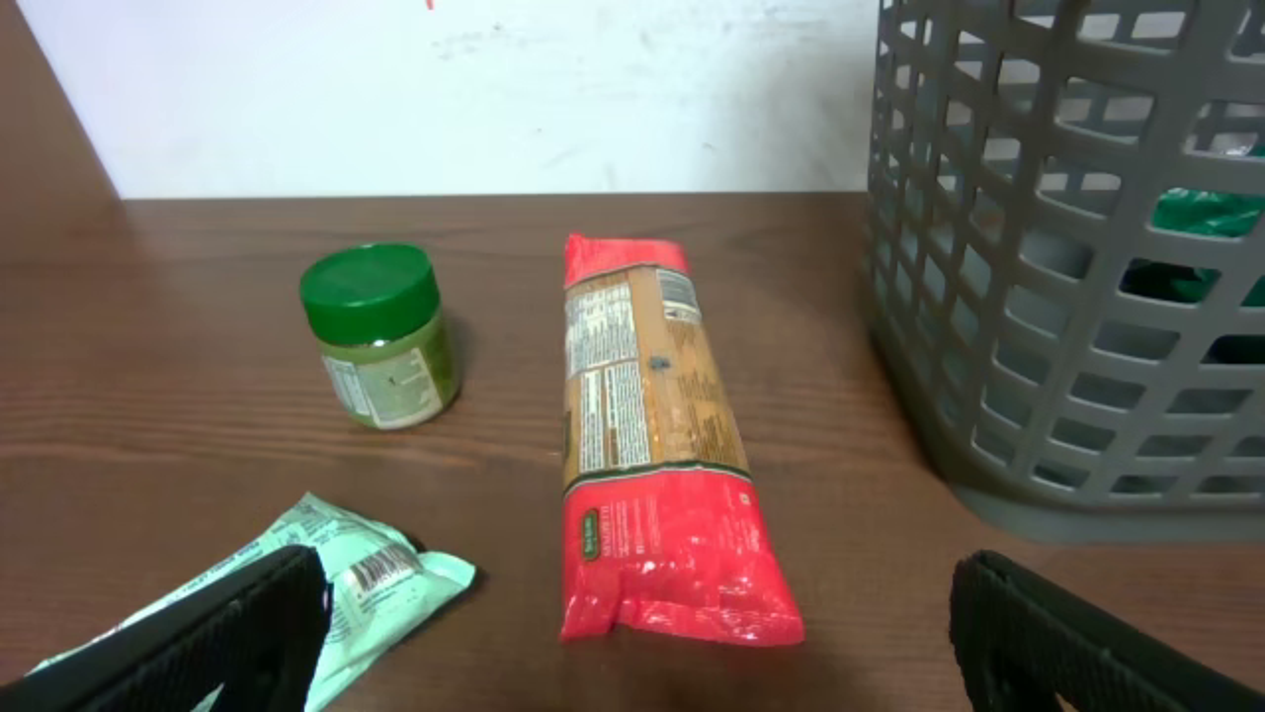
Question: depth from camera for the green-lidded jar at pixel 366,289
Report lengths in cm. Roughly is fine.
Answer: Depth: 32 cm.

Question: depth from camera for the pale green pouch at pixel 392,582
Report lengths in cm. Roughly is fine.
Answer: Depth: 24 cm.

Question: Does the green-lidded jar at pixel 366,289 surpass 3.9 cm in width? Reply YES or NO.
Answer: YES

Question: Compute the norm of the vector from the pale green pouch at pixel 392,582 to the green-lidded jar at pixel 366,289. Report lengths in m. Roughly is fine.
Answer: ~0.15 m

